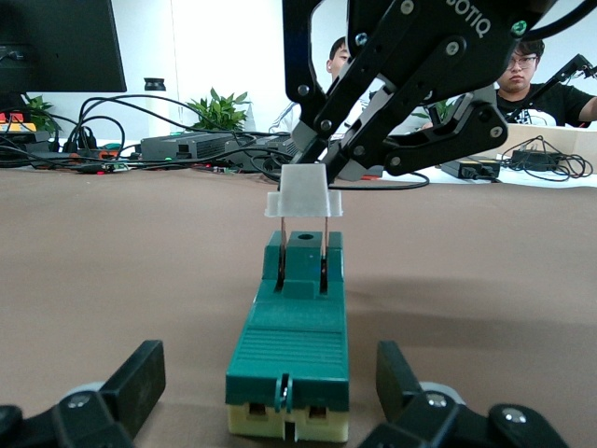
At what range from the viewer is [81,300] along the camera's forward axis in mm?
227

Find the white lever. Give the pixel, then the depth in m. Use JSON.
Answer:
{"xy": [303, 193], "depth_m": 0.167}

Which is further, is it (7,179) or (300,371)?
(7,179)

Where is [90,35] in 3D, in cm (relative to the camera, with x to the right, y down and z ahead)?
(-43.9, -40.1, 74.8)

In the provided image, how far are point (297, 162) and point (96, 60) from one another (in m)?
0.77

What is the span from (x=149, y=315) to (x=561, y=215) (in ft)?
1.55

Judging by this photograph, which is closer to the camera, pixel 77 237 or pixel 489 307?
pixel 489 307

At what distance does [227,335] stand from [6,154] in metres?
0.81

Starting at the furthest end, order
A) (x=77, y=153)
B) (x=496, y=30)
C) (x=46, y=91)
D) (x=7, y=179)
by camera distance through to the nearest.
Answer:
(x=46, y=91) → (x=77, y=153) → (x=7, y=179) → (x=496, y=30)

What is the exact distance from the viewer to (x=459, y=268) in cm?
28.3

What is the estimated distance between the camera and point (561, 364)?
0.577 feet

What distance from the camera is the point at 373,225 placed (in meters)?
0.39

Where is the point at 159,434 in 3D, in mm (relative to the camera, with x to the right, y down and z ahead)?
(-53, 77, 134)

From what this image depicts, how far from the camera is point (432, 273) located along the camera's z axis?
0.27m

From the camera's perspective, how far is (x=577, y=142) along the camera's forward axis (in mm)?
782

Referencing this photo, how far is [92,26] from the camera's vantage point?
742 mm

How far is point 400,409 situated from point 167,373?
10.6cm

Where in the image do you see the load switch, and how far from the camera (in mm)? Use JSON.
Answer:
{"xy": [294, 346], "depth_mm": 140}

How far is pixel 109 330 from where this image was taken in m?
0.20
